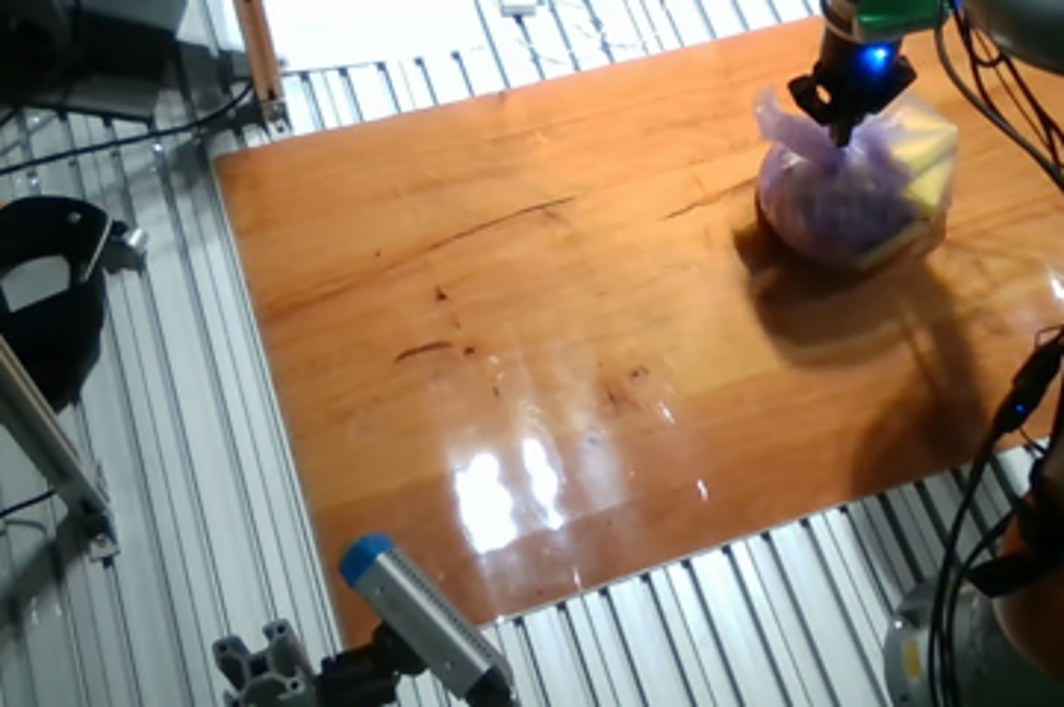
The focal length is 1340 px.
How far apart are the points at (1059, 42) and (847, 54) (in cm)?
34.5
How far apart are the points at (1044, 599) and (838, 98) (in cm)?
53.5
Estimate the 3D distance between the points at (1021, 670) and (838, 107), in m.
0.554
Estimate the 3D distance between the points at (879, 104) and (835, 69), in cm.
8.3
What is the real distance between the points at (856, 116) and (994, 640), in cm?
54.2
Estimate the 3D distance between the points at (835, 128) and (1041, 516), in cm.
49.8
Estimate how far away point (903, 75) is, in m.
1.286
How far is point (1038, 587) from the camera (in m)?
0.955
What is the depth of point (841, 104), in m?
1.281
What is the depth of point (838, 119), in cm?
130.5
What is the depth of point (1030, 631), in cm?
96.5
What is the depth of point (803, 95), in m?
1.260
